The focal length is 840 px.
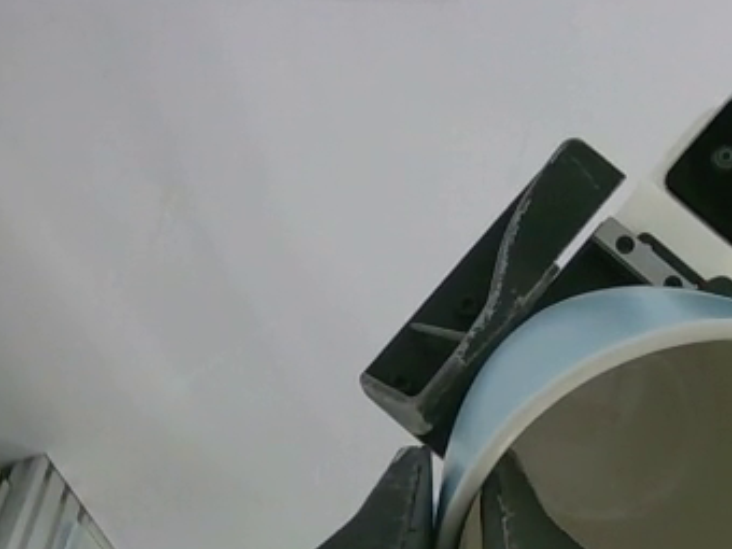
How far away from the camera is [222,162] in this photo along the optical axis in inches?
25.99

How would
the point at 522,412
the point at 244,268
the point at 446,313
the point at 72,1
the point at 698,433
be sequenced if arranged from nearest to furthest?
the point at 522,412
the point at 698,433
the point at 446,313
the point at 72,1
the point at 244,268

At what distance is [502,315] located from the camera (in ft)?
0.704

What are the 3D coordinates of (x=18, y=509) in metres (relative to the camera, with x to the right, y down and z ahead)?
(-0.295, 0.201, 0.728)

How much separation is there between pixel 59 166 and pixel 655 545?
1.880 ft

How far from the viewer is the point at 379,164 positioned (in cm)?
66.5

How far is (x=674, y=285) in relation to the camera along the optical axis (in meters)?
0.261

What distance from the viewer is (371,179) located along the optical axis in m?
0.671

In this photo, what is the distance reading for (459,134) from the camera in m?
0.656

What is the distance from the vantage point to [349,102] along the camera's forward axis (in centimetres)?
64.1

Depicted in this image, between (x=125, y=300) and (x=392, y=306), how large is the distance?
0.722ft

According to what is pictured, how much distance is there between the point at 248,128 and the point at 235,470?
1.109 ft

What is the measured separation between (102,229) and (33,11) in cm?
16.2

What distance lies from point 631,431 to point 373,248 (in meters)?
0.511

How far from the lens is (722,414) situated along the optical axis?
178 millimetres

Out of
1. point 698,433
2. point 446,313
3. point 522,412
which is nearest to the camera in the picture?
point 522,412

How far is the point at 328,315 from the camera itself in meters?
0.728

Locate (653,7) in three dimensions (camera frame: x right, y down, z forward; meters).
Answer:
(0.210, -0.194, 0.614)

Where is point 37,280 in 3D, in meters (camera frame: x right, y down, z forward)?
(-0.261, 0.007, 0.702)

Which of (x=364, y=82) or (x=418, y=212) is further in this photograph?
(x=418, y=212)

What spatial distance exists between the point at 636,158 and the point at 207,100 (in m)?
0.333

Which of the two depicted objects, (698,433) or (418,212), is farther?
(418,212)

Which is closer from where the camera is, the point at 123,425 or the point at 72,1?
the point at 72,1
